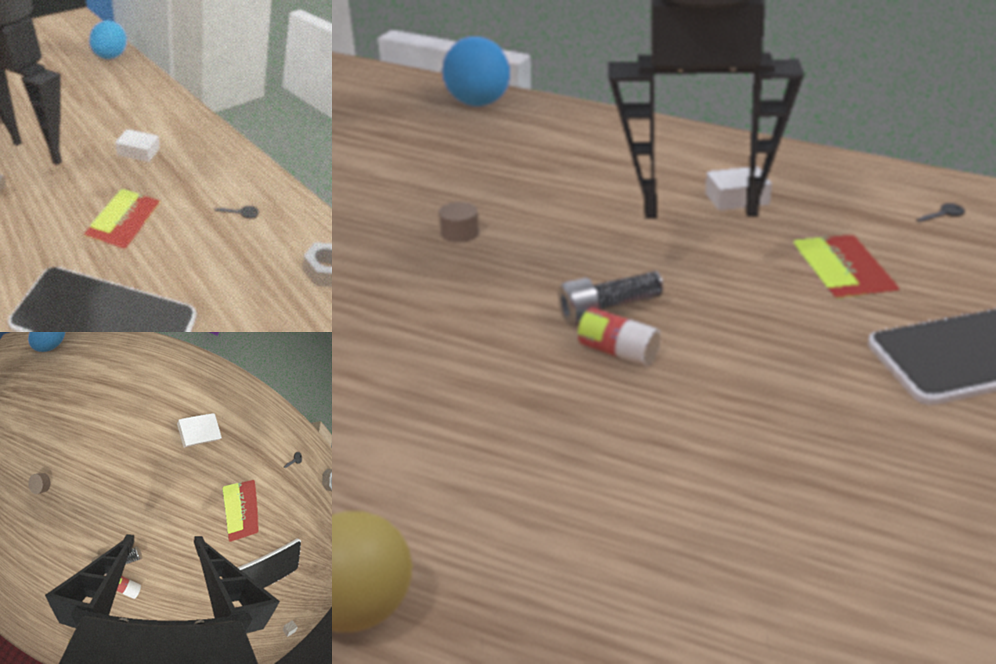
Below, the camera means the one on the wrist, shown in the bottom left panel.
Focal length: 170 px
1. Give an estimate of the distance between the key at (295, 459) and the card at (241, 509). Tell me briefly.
0.135 meters or so.
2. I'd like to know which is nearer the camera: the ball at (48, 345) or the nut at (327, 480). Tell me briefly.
The ball is closest.
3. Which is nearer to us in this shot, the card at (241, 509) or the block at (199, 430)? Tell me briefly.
The closer one is the block.
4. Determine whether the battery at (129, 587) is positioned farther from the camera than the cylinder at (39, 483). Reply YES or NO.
YES
